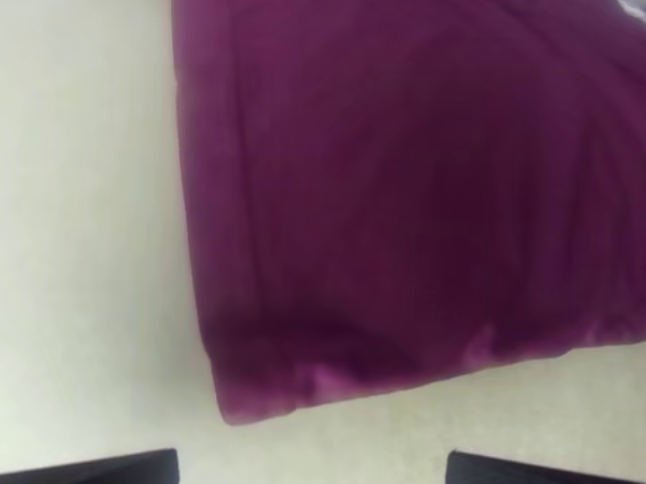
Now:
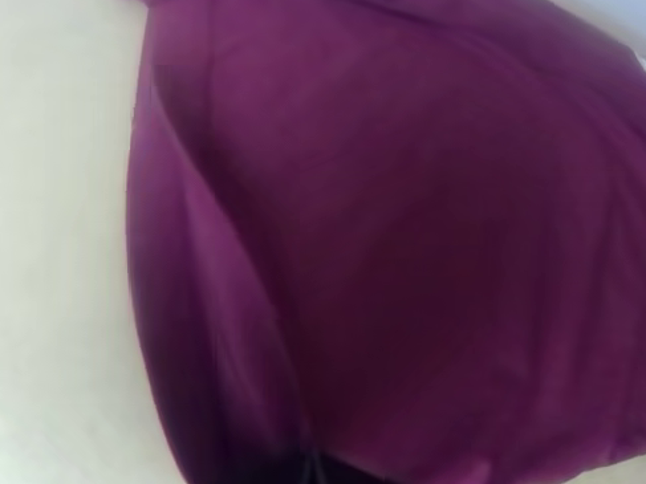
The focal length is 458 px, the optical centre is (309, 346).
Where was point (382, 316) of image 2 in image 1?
[394, 217]
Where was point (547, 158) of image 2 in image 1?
[527, 89]
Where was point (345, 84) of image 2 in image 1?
[347, 34]
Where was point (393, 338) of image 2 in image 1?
[404, 234]
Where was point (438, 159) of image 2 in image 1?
[431, 93]
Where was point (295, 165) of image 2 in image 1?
[312, 101]
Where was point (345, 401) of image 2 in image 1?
[369, 283]
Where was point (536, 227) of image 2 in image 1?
[520, 146]
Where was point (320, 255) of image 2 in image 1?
[339, 171]
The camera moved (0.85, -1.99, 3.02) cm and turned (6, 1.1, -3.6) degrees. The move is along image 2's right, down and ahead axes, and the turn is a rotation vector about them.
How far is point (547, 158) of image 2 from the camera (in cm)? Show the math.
In image 1: (527, 89)
Lens distortion: too large to triangulate
Depth by eye ≈ 18.7 cm
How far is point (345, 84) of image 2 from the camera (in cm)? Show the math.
In image 1: (347, 34)
Lens distortion: too large to triangulate
Depth by eye ≈ 16.4 cm
